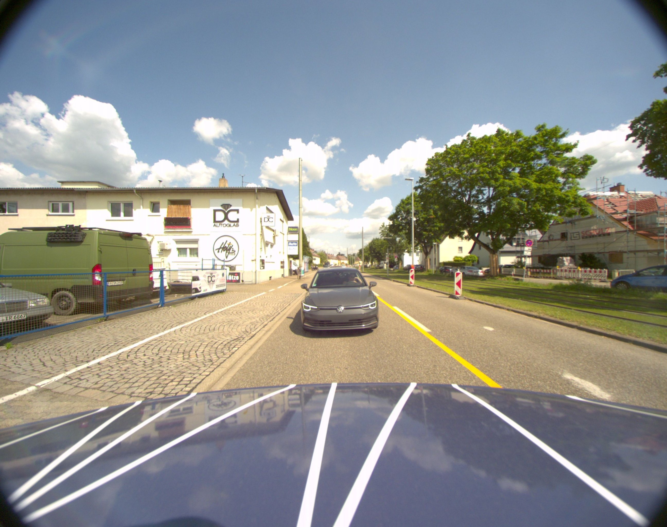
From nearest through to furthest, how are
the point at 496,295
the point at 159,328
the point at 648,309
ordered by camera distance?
the point at 159,328 → the point at 648,309 → the point at 496,295

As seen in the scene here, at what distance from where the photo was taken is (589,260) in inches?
1000

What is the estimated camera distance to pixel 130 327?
6072mm

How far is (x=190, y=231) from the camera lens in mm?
17774

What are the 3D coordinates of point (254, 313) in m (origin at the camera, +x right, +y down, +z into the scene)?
(-2.74, 1.59, 7.93)

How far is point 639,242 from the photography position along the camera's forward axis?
22.5 m

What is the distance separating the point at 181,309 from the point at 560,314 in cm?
1300

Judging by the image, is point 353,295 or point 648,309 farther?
point 648,309

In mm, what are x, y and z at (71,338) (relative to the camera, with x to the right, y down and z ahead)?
(-5846, 1602, 5200)

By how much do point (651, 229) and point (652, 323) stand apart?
2460 centimetres

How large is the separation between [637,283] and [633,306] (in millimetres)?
4469

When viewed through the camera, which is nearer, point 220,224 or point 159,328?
point 159,328

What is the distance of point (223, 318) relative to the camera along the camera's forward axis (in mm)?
7134

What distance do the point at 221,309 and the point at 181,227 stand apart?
1268 cm

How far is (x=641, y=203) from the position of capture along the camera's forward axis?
981 inches

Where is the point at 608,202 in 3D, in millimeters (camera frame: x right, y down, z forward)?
(31147, -7204, 26685)

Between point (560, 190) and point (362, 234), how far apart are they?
115 feet

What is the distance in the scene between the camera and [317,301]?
5.23 m

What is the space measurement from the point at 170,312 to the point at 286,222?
68.0 feet

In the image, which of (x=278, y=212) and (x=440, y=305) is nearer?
(x=440, y=305)

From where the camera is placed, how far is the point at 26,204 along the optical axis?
17924 mm

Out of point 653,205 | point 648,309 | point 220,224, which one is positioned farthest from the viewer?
point 653,205

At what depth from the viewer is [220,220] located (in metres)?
17.8
